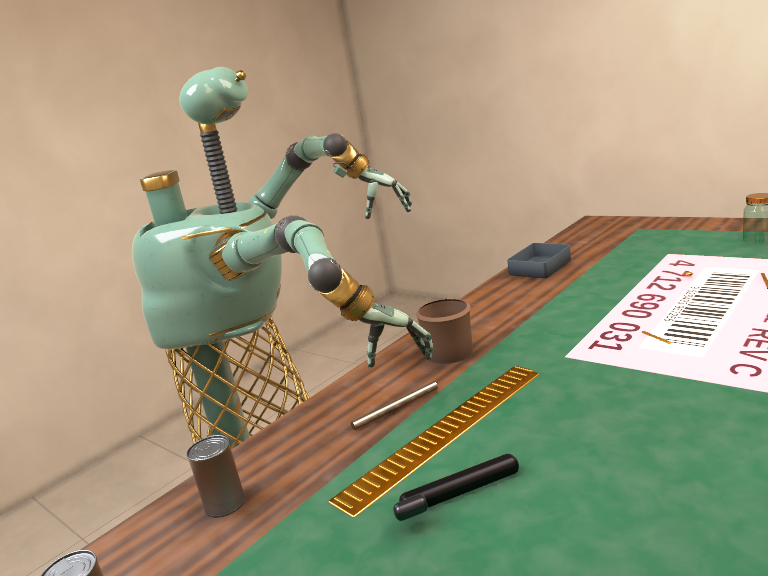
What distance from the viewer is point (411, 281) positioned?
370.1cm

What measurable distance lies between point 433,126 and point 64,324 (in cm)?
198.4

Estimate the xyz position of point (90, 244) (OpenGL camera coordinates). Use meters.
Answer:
(-1.165, 0.173, -2.415)

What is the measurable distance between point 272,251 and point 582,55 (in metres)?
1.967

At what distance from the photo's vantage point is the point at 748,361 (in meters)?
1.027

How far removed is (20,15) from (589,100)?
7.337 ft

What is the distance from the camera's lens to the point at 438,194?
131.37 inches

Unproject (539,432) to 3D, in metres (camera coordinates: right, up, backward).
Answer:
(0.240, -0.223, -0.939)

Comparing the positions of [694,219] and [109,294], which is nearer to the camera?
[694,219]

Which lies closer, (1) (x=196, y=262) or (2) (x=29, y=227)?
(1) (x=196, y=262)

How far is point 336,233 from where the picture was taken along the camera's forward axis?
3434 mm

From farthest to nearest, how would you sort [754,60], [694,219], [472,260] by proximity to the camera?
[472,260] > [754,60] > [694,219]

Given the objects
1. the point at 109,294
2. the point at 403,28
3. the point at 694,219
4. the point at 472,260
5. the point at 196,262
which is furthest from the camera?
the point at 472,260

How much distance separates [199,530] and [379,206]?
2917mm

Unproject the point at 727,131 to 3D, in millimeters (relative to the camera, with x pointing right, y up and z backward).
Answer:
(1322, 602, -2343)

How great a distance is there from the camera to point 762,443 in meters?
0.829

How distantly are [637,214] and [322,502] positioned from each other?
226.2 centimetres

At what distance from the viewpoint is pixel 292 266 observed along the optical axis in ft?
10.538

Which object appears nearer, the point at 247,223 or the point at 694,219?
the point at 247,223

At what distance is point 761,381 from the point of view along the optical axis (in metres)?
0.966

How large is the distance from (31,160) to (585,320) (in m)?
2.029

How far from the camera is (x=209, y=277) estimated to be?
1.411 m

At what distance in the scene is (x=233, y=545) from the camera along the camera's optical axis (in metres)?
0.824
